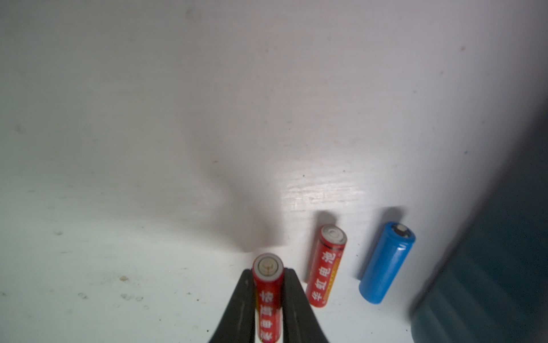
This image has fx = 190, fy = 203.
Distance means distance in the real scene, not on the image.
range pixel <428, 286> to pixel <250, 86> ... 17 centimetres
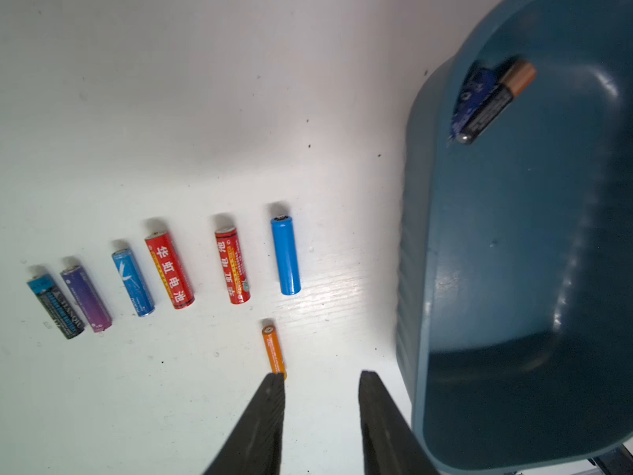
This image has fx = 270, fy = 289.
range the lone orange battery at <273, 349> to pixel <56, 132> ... 18 centimetres
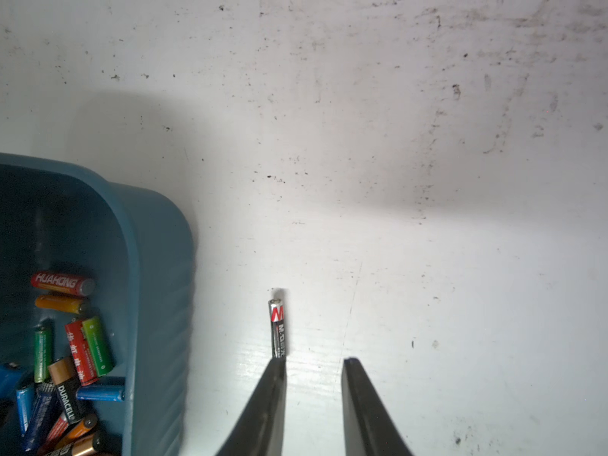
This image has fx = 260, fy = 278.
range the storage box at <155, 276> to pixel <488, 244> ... 20 centimetres
